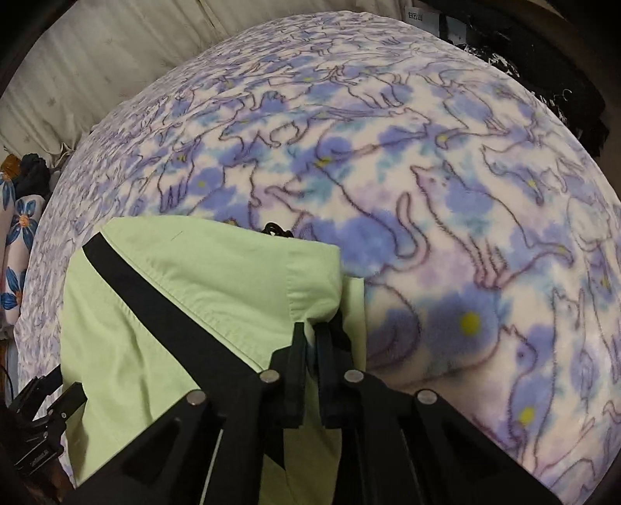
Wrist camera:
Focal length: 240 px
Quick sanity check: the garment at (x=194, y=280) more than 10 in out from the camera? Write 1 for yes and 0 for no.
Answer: 0
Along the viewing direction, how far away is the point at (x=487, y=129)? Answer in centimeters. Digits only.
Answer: 15.8
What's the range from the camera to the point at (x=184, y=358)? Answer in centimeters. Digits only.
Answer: 11.6
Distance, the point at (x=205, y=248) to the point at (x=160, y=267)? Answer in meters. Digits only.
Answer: 0.041
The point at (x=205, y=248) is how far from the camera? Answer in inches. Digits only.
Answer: 4.9
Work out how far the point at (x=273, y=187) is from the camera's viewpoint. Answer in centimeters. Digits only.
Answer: 19.0
